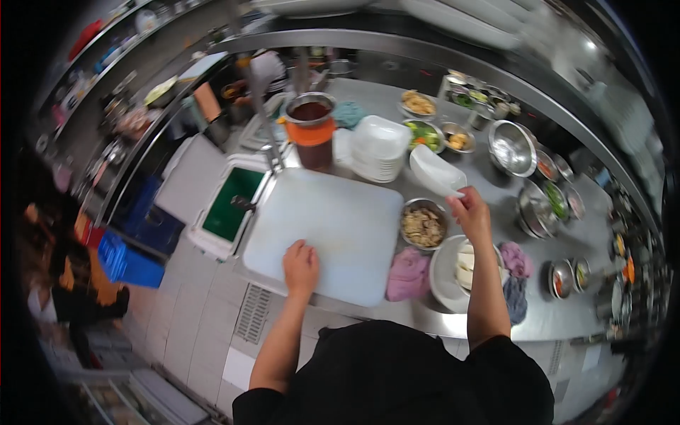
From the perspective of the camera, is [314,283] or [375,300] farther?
[375,300]

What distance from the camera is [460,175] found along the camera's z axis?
0.463 meters

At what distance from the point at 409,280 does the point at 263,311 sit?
118.2 centimetres

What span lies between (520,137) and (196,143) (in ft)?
4.637

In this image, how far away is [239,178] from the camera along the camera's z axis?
102.9 cm

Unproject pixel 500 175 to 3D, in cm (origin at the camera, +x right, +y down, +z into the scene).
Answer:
(62.5, -16.3, 72.7)

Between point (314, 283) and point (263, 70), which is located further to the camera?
point (263, 70)

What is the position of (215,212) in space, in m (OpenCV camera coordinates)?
(-0.709, -0.014, 1.011)

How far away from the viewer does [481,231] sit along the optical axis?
0.360 metres

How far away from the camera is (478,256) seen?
36.6cm

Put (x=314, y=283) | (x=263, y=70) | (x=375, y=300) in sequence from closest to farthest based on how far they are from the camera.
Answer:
(x=314, y=283) < (x=375, y=300) < (x=263, y=70)

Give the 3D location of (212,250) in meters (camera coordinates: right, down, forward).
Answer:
(-0.554, 0.143, 0.752)

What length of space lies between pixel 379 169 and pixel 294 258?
340 mm

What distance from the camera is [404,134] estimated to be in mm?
568

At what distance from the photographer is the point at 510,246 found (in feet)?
1.932

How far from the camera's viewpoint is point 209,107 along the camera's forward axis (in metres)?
1.409

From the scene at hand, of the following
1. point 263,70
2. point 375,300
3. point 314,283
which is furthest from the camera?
point 263,70

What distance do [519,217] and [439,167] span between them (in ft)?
1.425

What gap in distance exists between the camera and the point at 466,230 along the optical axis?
37.2 centimetres

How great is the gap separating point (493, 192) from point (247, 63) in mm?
908

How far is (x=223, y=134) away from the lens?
6.751 feet

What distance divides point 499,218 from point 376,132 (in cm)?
53.4
